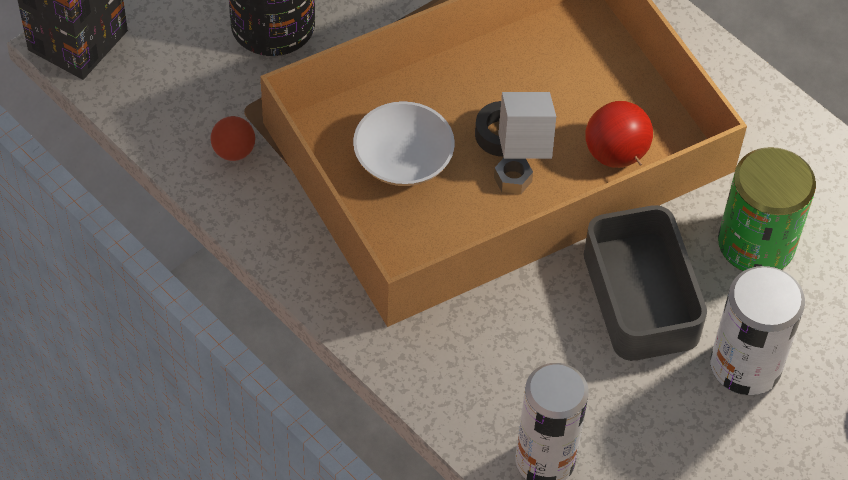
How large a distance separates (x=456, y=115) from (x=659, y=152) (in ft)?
0.659

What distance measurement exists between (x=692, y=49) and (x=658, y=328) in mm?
361

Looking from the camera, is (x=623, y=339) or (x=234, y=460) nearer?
(x=234, y=460)

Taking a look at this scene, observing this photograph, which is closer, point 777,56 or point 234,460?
point 234,460

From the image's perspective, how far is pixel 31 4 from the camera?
202.7 cm

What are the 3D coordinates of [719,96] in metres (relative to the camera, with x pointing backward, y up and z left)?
(-2.002, 0.136, -0.280)

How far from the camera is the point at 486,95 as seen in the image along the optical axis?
208.4cm

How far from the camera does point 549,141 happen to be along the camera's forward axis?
1.990 meters

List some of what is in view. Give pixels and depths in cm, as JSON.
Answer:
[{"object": "block", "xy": [527, 125], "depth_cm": 197.8}]

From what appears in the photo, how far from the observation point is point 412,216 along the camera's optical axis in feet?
6.573

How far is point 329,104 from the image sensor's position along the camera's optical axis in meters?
2.072

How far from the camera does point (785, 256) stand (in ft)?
6.438

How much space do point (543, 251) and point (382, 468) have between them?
0.855m

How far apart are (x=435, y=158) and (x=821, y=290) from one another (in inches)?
15.18

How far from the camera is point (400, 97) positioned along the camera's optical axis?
2.080 m

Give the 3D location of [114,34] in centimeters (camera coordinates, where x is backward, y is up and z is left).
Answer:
(-209.6, 20.4, 30.7)

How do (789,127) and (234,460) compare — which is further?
(789,127)

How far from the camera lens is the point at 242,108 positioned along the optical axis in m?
2.071
